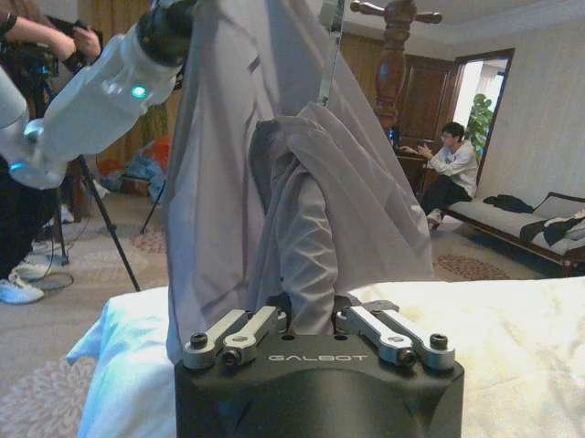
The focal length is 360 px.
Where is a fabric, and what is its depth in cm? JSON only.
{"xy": [458, 164], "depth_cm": 371.7}
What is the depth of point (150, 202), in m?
3.818
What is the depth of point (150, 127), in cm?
458.2
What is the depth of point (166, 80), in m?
0.474
